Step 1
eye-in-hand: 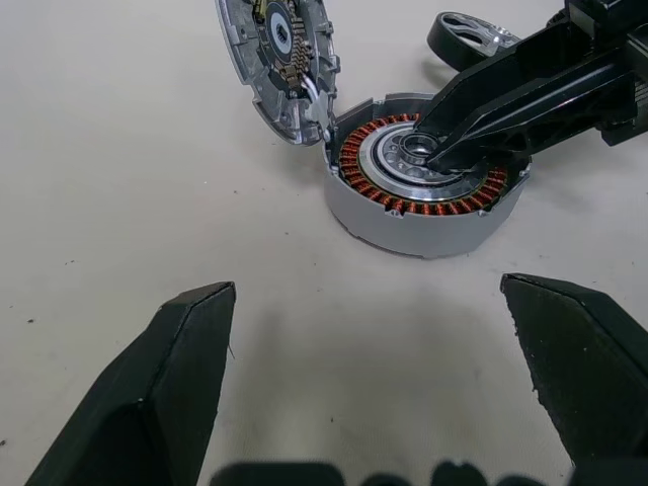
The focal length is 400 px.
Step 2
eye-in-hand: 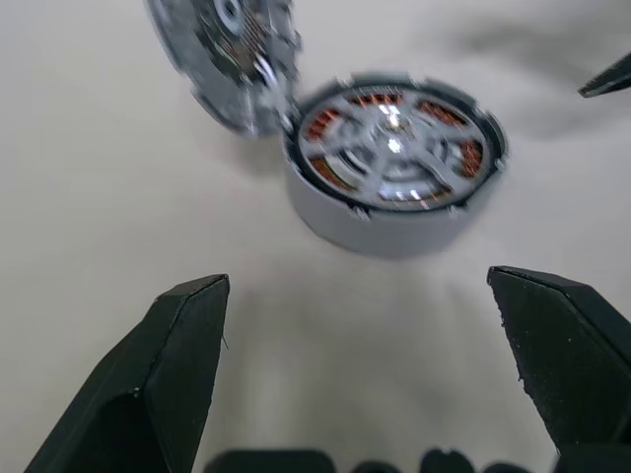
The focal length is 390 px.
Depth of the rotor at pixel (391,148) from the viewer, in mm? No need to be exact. around 151 mm
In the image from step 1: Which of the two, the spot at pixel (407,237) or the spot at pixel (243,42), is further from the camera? the spot at pixel (407,237)
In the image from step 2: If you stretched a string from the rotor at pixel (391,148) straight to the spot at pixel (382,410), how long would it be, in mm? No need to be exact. around 94 mm
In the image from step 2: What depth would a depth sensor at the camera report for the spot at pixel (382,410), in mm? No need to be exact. around 116 mm
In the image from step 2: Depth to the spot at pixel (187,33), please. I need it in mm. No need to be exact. around 107 mm
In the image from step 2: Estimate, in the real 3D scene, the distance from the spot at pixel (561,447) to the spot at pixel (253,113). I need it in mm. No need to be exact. around 123 mm
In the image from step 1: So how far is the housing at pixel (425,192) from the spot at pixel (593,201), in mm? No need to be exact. around 93 mm
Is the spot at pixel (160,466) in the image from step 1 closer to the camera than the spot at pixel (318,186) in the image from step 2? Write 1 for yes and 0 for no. 1
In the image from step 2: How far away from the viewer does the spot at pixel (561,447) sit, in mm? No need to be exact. around 74 mm
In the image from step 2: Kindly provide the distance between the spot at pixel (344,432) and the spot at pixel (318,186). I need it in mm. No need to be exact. around 81 mm
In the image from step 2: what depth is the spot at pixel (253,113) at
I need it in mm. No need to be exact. around 134 mm
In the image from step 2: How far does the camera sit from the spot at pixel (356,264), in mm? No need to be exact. around 148 mm
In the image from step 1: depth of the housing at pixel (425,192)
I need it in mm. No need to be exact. around 154 mm
